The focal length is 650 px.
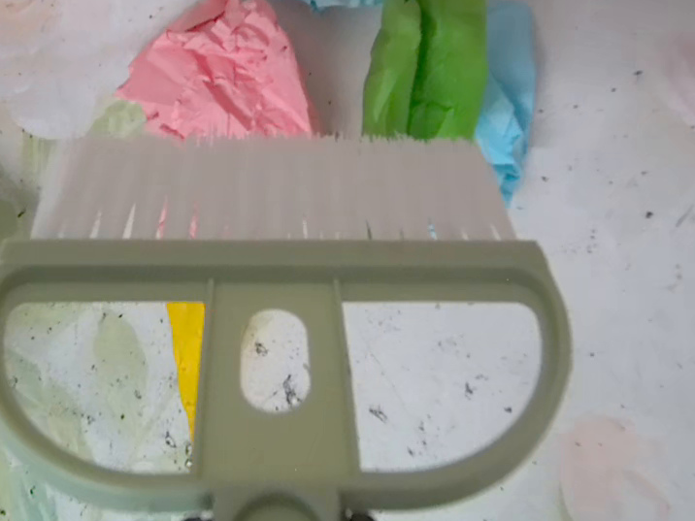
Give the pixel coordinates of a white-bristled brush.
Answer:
(272,259)

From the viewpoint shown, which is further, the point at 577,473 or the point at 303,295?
the point at 577,473

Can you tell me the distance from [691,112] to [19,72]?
26.9 centimetres

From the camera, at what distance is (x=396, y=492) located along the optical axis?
3.90 inches

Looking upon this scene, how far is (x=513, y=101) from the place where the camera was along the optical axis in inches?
8.66

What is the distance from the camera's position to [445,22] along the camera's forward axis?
0.680 ft

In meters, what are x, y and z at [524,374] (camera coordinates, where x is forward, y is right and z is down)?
(0.245, 0.061, 0.036)

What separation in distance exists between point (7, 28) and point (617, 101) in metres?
0.257

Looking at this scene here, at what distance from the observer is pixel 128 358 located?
0.277m

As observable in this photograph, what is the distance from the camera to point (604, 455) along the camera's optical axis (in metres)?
0.243

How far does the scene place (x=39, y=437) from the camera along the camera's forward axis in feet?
0.331

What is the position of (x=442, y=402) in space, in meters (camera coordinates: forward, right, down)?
(0.252, 0.033, 0.047)

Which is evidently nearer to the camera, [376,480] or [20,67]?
[376,480]

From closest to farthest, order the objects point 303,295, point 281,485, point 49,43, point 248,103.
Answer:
point 281,485 < point 303,295 < point 248,103 < point 49,43

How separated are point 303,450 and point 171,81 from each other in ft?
0.583

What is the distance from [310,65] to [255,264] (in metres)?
0.150

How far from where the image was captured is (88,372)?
0.282m

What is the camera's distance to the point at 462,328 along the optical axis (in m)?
0.247
